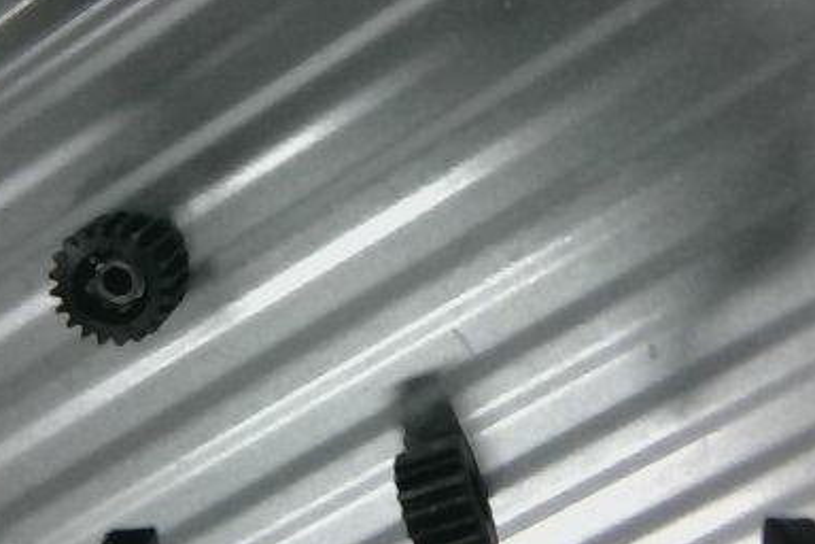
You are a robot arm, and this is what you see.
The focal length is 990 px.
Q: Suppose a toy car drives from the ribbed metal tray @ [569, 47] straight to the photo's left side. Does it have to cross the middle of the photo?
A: yes
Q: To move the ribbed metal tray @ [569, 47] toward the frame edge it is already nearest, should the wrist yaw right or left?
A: left
